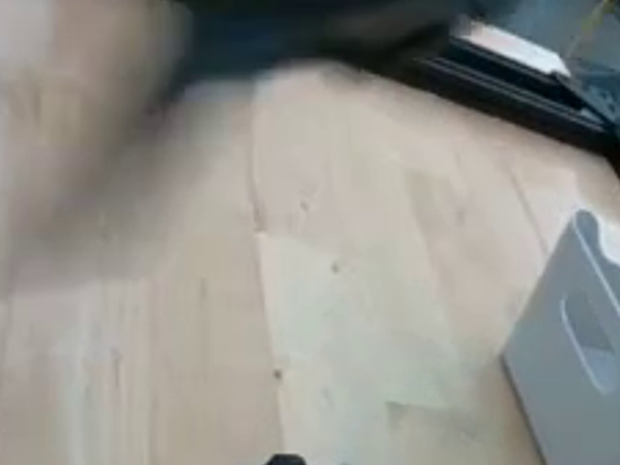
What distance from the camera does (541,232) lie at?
549mm

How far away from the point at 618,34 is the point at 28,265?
3261 mm

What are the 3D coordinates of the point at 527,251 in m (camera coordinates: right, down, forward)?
(0.128, 0.010, 0.521)

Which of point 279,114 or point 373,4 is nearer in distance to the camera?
point 373,4

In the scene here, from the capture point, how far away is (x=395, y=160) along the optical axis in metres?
0.547

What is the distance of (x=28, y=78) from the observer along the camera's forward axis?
18.28 inches

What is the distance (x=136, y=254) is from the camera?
39.3cm

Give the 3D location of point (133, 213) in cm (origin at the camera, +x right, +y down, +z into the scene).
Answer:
(-7.1, -0.7, 41.4)

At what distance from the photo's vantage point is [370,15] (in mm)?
190

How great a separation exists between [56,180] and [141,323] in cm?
8.4

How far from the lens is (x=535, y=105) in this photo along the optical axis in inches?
26.19

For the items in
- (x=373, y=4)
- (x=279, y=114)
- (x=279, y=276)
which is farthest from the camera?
(x=279, y=114)

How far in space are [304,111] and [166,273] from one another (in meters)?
0.188

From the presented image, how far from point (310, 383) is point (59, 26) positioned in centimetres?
25.1

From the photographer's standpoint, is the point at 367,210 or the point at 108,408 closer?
the point at 108,408

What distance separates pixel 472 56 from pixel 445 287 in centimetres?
29.1

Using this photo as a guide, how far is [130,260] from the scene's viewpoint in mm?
390

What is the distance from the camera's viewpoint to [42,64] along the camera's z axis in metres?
0.480

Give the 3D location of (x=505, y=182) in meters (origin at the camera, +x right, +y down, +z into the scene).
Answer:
(0.127, -0.034, 0.582)

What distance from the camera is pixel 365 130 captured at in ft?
1.833

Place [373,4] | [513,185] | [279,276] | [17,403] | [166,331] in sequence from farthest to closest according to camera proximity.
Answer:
[513,185] → [279,276] → [166,331] → [17,403] → [373,4]

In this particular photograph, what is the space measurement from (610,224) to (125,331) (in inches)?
14.50

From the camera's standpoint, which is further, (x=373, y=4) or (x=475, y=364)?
(x=475, y=364)
